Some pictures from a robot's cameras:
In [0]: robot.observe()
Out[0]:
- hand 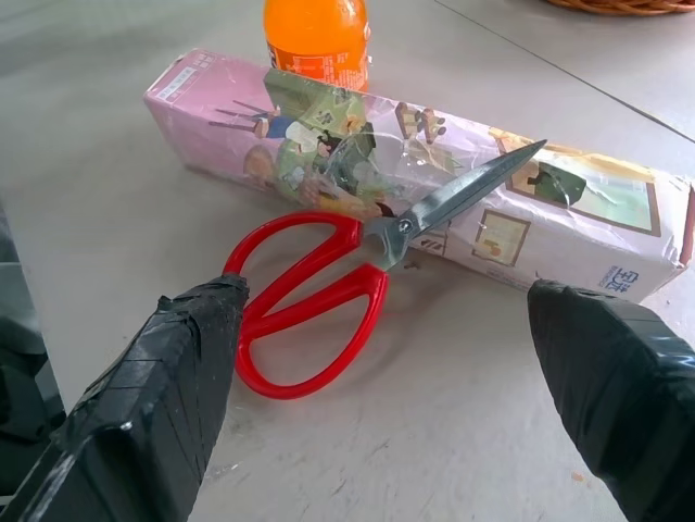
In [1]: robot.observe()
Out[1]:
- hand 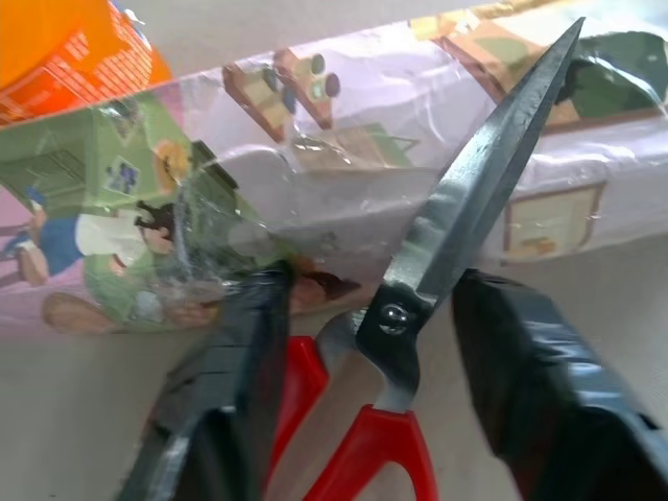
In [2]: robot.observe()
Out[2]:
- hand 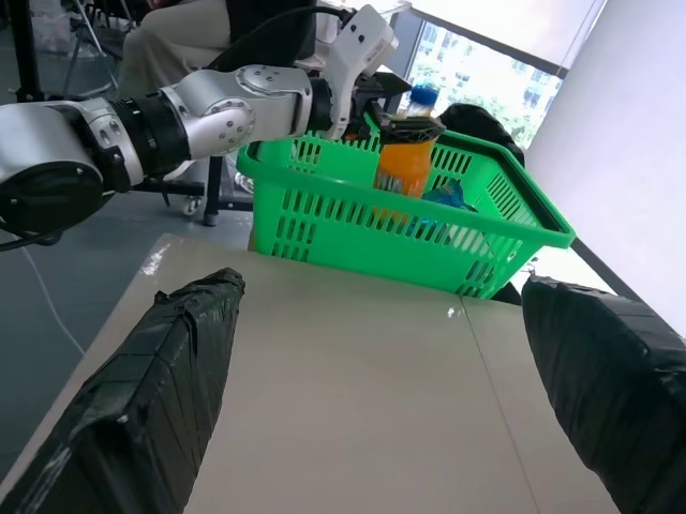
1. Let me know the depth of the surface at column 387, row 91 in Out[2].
The z-distance from the camera to the surface at column 387, row 91 in Out[2] is 43.6 centimeters.
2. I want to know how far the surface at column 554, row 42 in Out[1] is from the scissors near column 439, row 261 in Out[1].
The distance from the surface at column 554, row 42 in Out[1] to the scissors near column 439, row 261 in Out[1] is 5.3 centimeters.
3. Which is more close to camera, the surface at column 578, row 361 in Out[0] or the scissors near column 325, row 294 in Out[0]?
Of the surface at column 578, row 361 in Out[0] and the scissors near column 325, row 294 in Out[0], the lower depth value goes to the surface at column 578, row 361 in Out[0].
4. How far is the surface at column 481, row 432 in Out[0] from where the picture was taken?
The camera sees the surface at column 481, row 432 in Out[0] at a depth of 17.5 centimeters.
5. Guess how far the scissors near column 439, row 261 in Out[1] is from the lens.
Relative to the camera, the scissors near column 439, row 261 in Out[1] sits at a depth of 8.8 centimeters.
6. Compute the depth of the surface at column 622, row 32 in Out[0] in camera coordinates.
The surface at column 622, row 32 in Out[0] appears at a camera distance of 33.7 centimeters.
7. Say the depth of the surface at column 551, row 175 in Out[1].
Looking through the camera, the surface at column 551, row 175 in Out[1] is about 8.5 centimeters away.
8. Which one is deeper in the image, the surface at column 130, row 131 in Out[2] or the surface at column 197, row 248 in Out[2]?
Between the surface at column 197, row 248 in Out[2] and the surface at column 130, row 131 in Out[2], the greater distance from the camera belongs to the surface at column 197, row 248 in Out[2].
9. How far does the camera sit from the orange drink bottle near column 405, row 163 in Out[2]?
The orange drink bottle near column 405, row 163 in Out[2] is at a depth of 48.0 centimeters.
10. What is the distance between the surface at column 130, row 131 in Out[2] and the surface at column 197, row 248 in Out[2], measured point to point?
As the crow flies, the surface at column 130, row 131 in Out[2] to the surface at column 197, row 248 in Out[2] is 15.4 centimeters.
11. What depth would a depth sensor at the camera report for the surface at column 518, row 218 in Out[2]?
The depth of the surface at column 518, row 218 in Out[2] is 58.6 centimeters.
